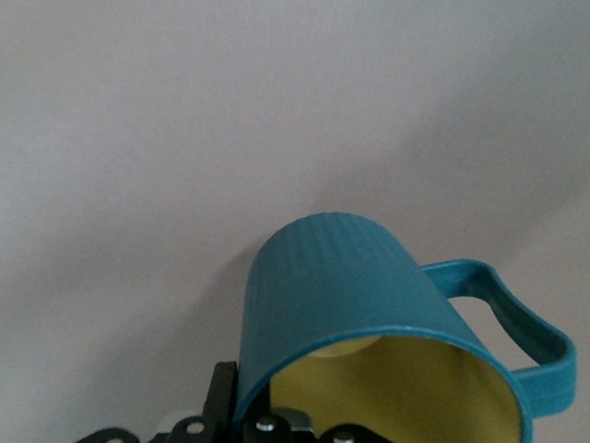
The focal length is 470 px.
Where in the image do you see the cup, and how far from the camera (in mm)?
(392,365), 211 mm

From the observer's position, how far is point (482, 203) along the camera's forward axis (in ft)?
0.93

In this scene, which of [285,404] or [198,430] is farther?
[285,404]

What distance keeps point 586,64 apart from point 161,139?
0.24 meters

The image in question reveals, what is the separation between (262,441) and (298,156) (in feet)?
0.59

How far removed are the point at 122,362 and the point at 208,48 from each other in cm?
19.7

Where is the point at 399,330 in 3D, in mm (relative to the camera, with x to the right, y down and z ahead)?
(27, 28, 122)

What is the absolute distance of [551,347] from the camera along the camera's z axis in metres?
0.16

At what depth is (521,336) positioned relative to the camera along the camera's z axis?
177 millimetres

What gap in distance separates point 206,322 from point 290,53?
0.17m

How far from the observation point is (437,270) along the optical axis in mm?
216

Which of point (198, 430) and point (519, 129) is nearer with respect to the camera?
point (198, 430)

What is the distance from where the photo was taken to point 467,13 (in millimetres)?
247

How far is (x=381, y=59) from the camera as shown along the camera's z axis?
25.6cm

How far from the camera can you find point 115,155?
25.7 centimetres

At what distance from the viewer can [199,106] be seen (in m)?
0.26

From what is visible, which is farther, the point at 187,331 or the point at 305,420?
the point at 187,331

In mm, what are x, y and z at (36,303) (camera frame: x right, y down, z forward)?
(-155, 49, 273)
